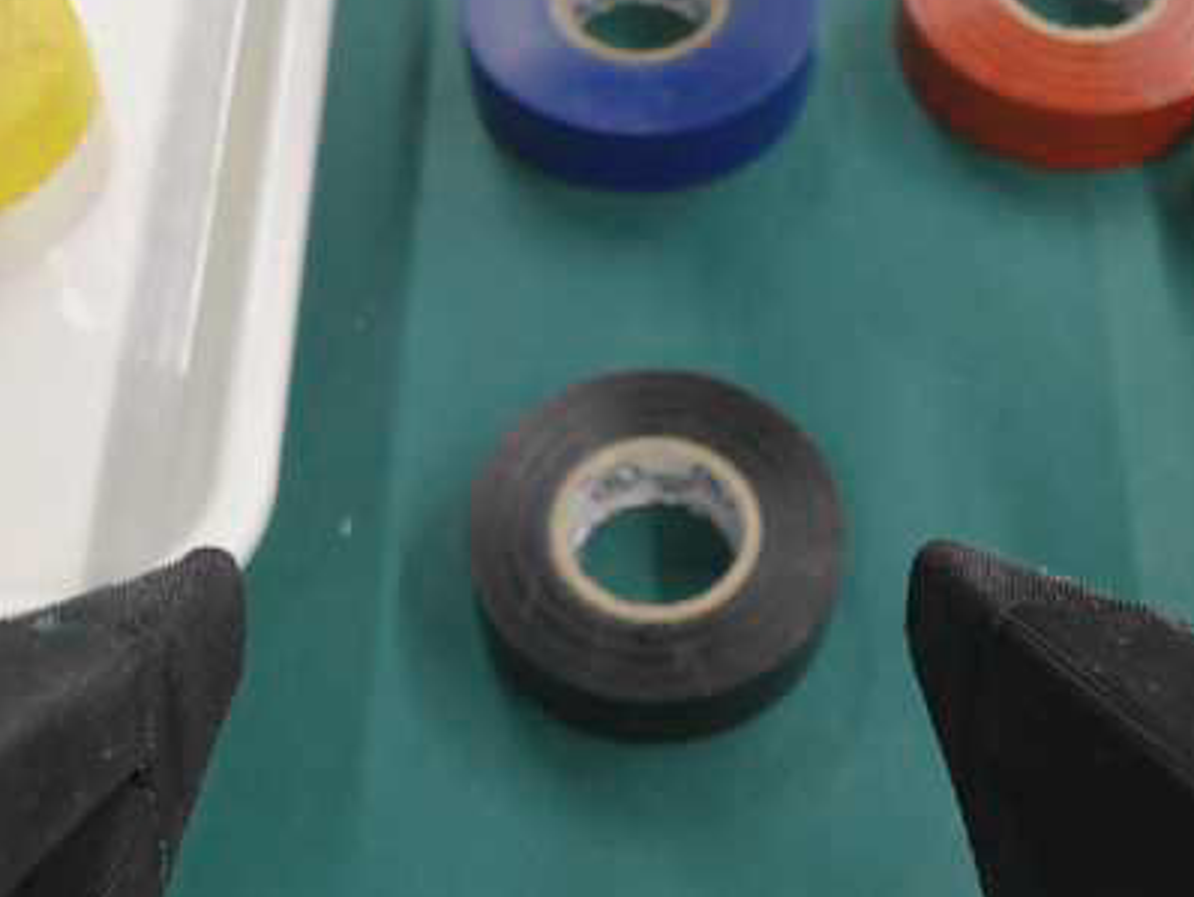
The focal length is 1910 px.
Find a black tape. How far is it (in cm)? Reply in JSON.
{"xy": [682, 676], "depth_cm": 32.1}
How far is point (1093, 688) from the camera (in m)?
0.12
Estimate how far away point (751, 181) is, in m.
0.39
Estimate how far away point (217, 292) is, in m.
0.36
